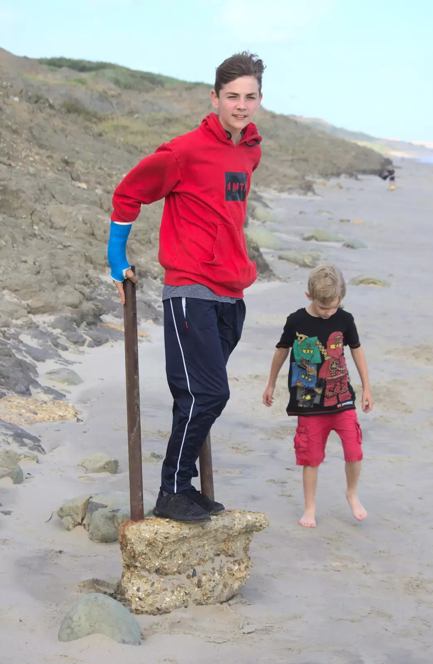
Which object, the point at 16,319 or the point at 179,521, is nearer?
the point at 179,521

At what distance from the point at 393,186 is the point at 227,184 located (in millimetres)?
24937

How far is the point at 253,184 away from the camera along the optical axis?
2286 cm

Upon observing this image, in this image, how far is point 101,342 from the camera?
21.6ft

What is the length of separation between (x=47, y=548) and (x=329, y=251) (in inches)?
416

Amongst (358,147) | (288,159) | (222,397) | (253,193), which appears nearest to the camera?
(222,397)

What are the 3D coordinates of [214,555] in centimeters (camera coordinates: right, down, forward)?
(-1, 89, 302)

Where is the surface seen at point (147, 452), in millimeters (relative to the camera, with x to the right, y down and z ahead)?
(-410, 713, 4500)

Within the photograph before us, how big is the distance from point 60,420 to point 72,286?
2748mm

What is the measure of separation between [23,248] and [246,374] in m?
2.72

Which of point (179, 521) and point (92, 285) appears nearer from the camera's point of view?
point (179, 521)

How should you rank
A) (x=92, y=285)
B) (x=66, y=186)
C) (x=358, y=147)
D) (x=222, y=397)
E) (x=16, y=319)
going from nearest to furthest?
1. (x=222, y=397)
2. (x=16, y=319)
3. (x=92, y=285)
4. (x=66, y=186)
5. (x=358, y=147)

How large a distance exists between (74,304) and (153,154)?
4.38 m

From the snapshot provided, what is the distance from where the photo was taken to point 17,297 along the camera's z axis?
22.0 feet

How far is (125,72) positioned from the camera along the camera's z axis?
4838cm

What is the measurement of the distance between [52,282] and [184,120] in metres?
23.0

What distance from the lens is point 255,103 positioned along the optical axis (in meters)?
2.99

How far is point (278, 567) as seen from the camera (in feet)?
10.9

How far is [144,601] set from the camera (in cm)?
281

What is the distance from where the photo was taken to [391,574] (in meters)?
3.30

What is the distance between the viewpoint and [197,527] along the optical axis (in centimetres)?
292

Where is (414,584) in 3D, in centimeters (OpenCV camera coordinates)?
(84, 107, 322)

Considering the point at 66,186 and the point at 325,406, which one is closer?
the point at 325,406
